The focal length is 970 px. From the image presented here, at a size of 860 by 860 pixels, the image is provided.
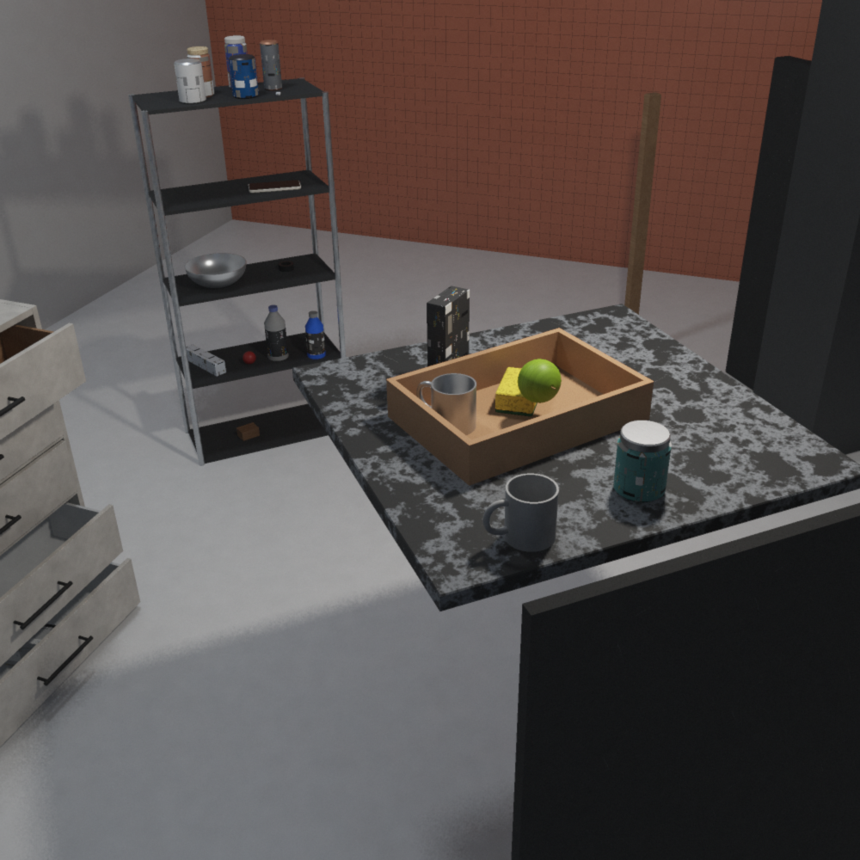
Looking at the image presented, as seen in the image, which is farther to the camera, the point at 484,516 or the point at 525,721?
the point at 484,516

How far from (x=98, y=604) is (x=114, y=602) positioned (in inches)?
2.65

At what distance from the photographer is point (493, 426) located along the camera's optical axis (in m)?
1.684

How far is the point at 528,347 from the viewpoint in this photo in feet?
5.961

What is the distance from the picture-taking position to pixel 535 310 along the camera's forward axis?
4.290 m

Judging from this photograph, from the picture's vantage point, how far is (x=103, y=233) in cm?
444.7

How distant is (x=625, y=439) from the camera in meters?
1.449

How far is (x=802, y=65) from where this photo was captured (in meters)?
3.063

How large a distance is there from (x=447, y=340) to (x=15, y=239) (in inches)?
113.28

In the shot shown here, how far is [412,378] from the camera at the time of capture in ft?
5.578

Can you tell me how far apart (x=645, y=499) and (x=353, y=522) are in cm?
159.6

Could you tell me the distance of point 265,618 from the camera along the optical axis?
2594 millimetres

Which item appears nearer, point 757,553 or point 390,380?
point 757,553

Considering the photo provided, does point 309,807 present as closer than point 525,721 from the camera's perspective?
No

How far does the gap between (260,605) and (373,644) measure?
355 mm

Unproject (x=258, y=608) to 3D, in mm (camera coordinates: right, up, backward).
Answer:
(-465, -484, -2630)

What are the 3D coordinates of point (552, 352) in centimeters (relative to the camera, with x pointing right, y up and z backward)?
(23.4, 14.9, -185.6)
